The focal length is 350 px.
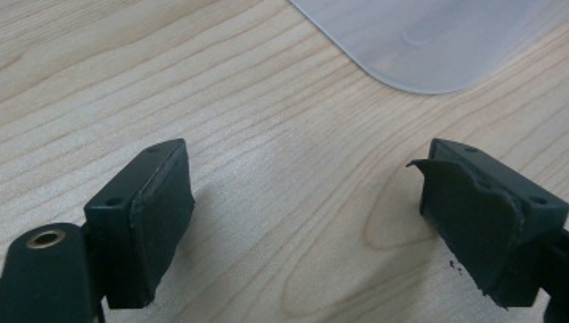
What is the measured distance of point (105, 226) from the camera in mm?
65

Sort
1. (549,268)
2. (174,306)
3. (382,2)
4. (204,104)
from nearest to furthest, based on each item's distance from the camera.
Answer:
(549,268) → (174,306) → (204,104) → (382,2)

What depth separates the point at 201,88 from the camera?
0.128 m

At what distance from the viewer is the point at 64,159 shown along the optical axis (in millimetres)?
115

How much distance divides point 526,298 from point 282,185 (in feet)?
0.228

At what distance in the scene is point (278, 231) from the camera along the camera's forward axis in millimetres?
106

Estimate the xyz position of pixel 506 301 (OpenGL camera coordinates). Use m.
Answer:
(0.045, -0.029, -0.069)

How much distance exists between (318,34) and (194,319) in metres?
0.112

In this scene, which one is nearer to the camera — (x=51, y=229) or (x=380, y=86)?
(x=51, y=229)

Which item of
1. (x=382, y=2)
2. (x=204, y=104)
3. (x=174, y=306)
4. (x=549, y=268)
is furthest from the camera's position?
(x=382, y=2)

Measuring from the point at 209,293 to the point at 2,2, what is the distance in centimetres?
14.9

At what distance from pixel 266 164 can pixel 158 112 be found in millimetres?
44

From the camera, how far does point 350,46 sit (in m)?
0.136

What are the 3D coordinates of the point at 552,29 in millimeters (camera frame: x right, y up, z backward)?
(110, 54, -143)

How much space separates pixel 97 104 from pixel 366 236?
0.341 feet

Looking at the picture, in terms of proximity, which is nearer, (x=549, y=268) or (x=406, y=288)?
(x=549, y=268)

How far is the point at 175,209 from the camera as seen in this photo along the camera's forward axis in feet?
0.275

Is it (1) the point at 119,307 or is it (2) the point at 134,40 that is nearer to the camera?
(1) the point at 119,307

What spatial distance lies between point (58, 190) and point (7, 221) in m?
0.017

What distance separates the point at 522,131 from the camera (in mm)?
123

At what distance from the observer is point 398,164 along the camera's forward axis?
0.117 m

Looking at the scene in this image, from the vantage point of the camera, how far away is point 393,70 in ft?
0.432

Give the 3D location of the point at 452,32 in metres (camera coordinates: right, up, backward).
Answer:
(0.068, 0.052, -0.140)
